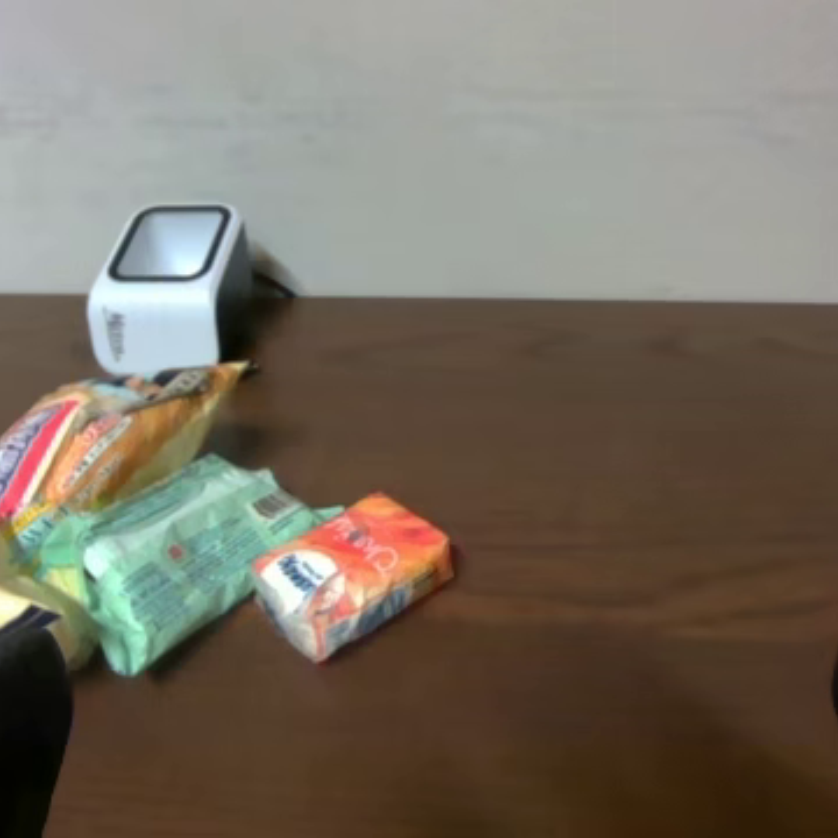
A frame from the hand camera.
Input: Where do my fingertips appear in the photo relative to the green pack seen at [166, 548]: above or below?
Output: Below.
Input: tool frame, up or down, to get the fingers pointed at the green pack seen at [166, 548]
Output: Down.
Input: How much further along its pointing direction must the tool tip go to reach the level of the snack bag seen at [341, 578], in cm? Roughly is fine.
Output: About 17 cm.
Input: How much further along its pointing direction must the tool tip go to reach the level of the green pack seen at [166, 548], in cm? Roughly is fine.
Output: About 18 cm.
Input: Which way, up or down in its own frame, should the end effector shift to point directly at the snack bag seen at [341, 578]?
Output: Down.
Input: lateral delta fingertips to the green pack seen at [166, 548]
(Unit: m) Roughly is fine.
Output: Left 0.11 m.
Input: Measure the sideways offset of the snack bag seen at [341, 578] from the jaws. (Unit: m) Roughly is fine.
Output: Left 0.04 m.
